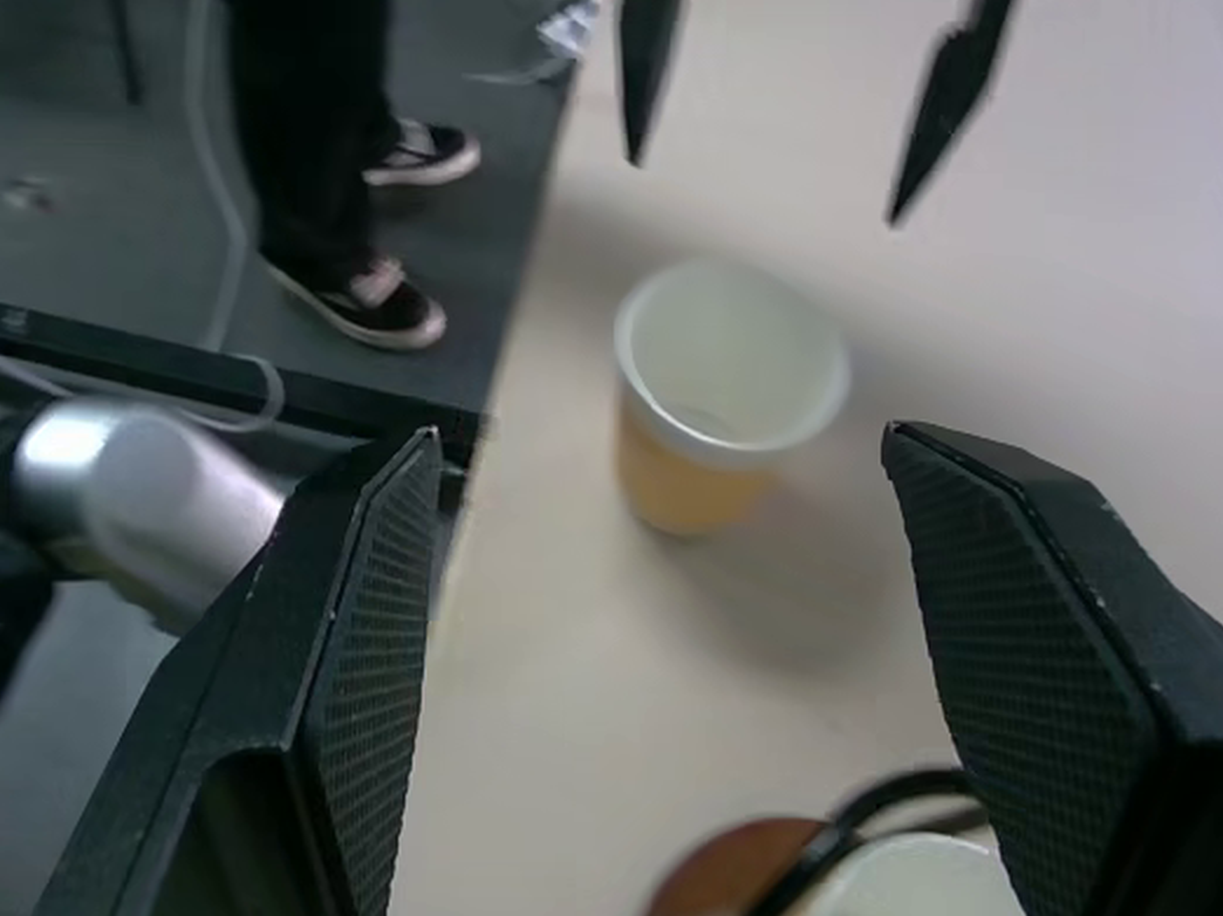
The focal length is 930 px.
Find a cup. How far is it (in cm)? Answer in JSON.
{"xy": [734, 368], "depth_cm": 30.9}
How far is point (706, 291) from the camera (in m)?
0.299
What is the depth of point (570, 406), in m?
0.367
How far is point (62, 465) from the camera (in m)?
0.399
